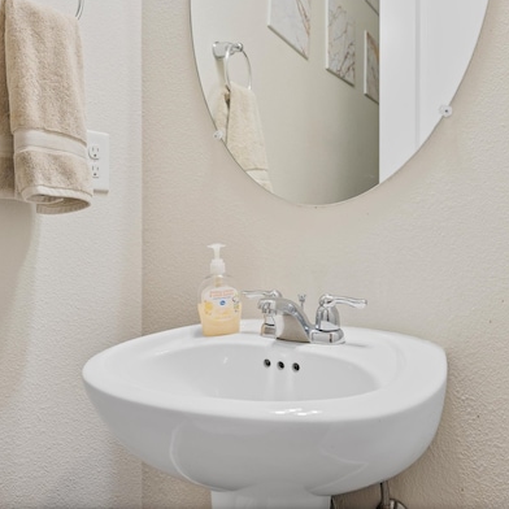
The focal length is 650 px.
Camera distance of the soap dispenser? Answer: about 118.1cm
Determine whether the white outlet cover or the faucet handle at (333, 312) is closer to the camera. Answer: the faucet handle
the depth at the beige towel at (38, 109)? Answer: about 104.8cm
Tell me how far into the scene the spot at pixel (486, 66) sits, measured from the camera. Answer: about 111.4cm
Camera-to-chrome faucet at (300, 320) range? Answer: about 111.7cm
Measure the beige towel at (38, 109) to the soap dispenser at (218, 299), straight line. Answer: about 44.8cm
